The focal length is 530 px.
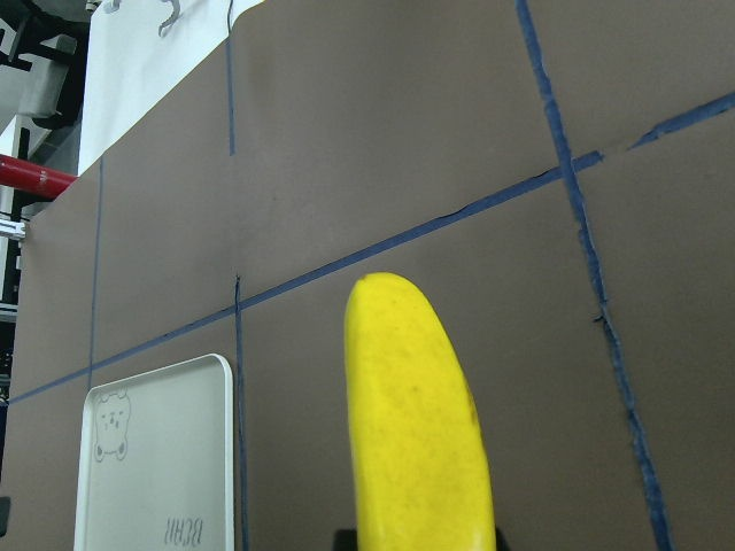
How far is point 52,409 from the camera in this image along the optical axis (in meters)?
0.95

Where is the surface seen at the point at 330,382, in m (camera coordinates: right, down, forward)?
(-0.037, 0.104, 0.508)

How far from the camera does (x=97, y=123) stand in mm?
1331

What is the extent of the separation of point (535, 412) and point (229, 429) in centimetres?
35.9

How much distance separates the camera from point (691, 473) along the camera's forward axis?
1.002ft

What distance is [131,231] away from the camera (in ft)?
2.81

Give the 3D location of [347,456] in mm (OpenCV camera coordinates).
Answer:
(-19, 165, 478)

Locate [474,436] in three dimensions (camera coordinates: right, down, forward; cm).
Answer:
(2.6, 4.1, 13.2)

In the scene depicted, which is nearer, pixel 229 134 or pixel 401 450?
pixel 401 450

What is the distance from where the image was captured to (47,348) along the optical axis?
1011mm

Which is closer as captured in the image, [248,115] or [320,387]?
[320,387]

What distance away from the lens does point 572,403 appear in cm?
35.6

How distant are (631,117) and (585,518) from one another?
0.27 metres

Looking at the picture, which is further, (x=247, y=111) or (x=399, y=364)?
(x=247, y=111)

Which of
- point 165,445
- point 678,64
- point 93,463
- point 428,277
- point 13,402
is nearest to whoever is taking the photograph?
point 678,64

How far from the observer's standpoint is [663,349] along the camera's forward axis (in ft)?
1.07

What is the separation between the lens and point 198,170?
747 millimetres

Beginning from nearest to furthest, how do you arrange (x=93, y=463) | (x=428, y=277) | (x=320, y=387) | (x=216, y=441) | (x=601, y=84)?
(x=601, y=84) < (x=428, y=277) < (x=320, y=387) < (x=216, y=441) < (x=93, y=463)

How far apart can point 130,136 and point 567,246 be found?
81.2 centimetres

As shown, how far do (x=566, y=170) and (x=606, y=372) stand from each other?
0.15 m

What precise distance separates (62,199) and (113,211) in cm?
27.5

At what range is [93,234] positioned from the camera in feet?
3.14

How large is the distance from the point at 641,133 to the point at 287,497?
440mm
